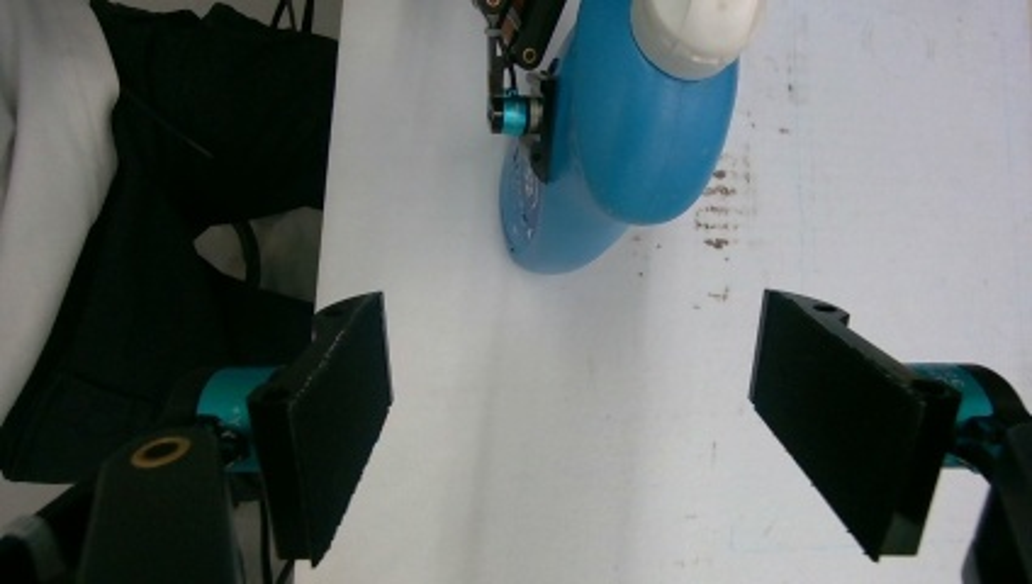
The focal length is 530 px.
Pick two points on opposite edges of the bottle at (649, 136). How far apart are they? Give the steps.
Physical span ≈ 6.0 cm
Endpoints: (555, 90), (712, 167)
Span in pixels = sqrt((712 - 555)^2 + (167 - 90)^2) = 175 px
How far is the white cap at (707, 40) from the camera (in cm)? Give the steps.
Physical span ≈ 2.8 cm
Endpoints: (636, 40), (748, 40)
Span in pixels = 748 - 636 = 112 px
Distance = focal length * physical span / span in pixels = 530 * 2.8 / 112 = 13.2 cm
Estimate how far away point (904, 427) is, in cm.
6.7
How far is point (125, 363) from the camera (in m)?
0.354
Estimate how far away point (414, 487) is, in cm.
28.6
